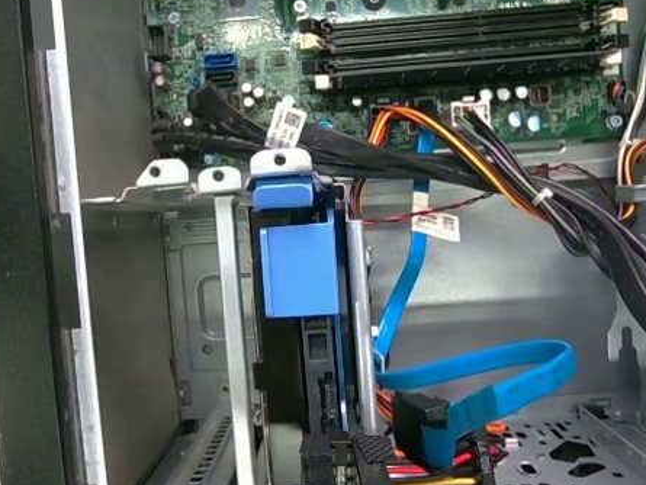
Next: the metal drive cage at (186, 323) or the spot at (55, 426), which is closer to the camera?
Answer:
The spot at (55, 426).
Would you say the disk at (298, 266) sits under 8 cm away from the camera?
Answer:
No.
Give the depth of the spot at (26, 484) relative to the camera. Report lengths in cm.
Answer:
Approx. 15.4 cm.
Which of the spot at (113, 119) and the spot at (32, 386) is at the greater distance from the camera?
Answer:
The spot at (113, 119).
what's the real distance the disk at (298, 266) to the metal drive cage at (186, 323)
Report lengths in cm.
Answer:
Approx. 17.6 cm.
